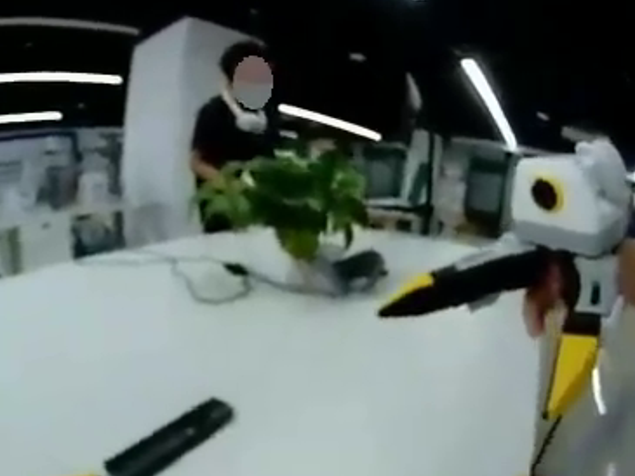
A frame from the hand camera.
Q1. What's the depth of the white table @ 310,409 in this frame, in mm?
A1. 378 mm

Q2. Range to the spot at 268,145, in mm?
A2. 1707 mm

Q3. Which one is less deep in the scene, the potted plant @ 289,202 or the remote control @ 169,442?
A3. the remote control

